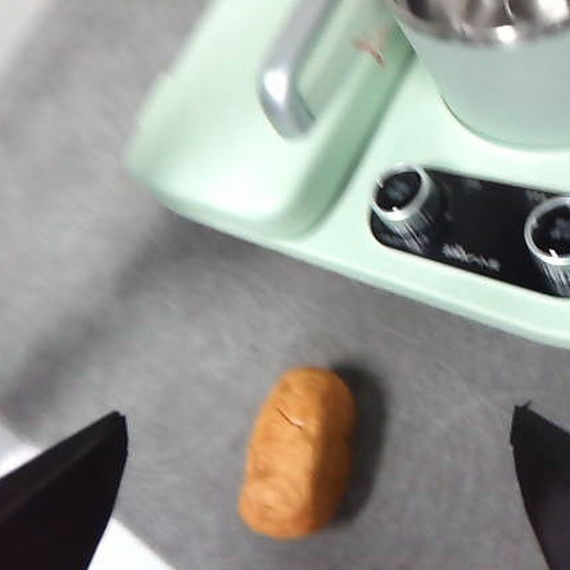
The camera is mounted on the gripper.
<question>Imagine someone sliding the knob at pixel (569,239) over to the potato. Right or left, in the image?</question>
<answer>left</answer>
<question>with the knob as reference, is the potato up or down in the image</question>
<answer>down</answer>
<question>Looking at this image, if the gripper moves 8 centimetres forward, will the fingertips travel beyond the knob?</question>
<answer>nope</answer>
